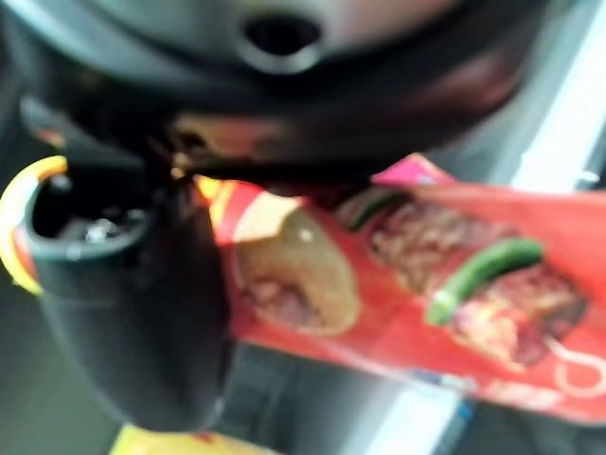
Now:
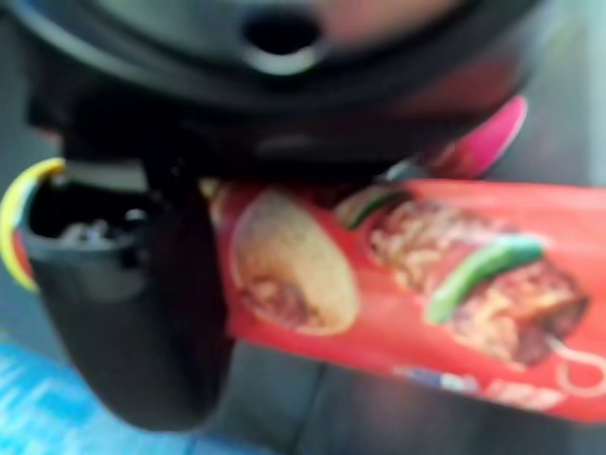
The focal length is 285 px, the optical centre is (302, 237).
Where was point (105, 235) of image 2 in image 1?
on the gripper
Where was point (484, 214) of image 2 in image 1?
moved
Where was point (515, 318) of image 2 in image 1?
moved
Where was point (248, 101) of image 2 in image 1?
on the gripper
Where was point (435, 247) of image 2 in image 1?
moved
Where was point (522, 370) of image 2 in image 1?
moved
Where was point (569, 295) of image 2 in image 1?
moved
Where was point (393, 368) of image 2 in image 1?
moved
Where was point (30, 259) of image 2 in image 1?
on the gripper
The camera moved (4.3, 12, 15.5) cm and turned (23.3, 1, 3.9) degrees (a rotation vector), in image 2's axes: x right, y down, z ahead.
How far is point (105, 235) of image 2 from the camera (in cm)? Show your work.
Same point in image 1: it moves with the camera, so can't triangulate
Estimated depth ≈ 5.8 cm
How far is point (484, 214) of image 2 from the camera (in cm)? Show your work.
Same point in image 1: it moved, so can't triangulate
Estimated depth ≈ 7.9 cm
